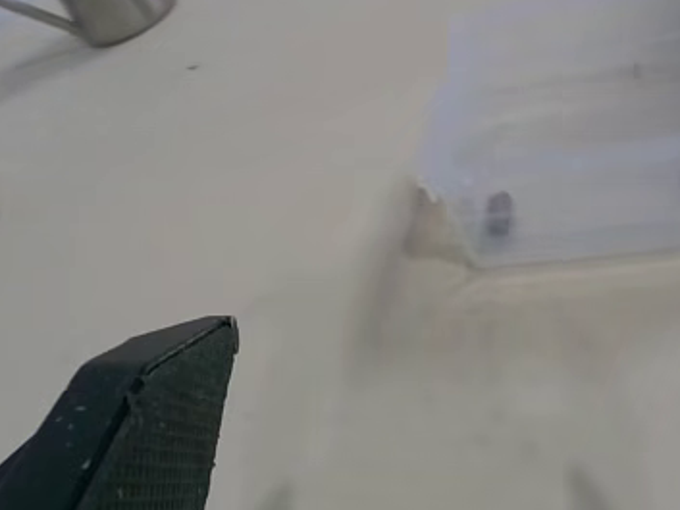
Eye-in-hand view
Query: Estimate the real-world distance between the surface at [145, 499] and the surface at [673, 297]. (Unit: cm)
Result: Approximately 19.6 centimetres.
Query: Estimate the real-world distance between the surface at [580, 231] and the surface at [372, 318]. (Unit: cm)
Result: Approximately 8.1 centimetres.
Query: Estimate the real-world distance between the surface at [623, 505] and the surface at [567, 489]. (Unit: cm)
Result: Approximately 1.6 centimetres.
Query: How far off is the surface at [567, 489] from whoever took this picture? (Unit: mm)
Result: Approximately 195 millimetres.
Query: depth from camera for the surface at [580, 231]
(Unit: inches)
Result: Approximately 10.2 inches.
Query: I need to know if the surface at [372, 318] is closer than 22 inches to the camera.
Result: Yes.
